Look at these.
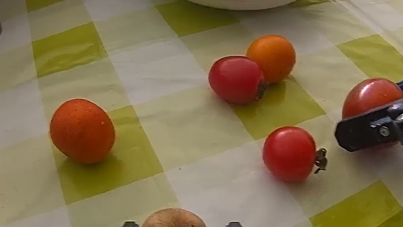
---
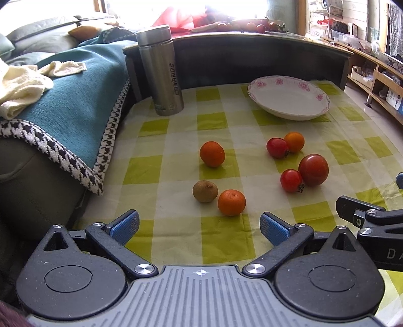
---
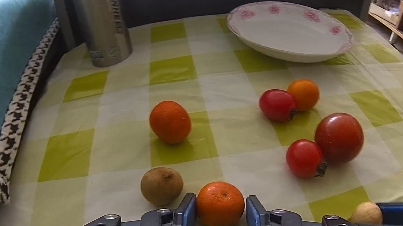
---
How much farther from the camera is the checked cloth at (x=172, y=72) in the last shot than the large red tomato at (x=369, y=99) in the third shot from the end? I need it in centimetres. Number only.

9.7

